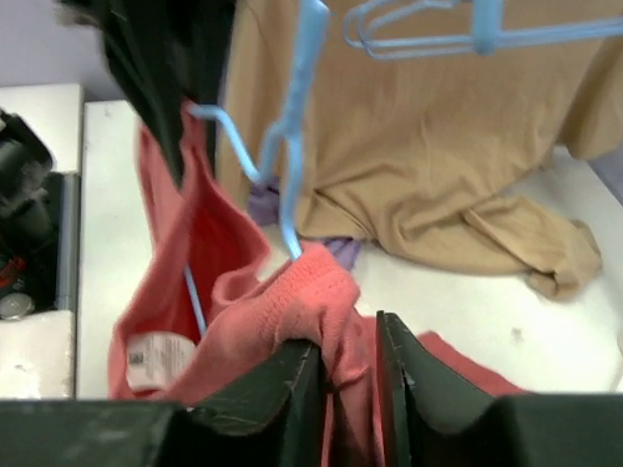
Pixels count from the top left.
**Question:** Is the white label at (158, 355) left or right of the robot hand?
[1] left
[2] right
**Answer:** [1]

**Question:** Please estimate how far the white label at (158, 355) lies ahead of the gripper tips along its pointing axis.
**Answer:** 0.019 metres

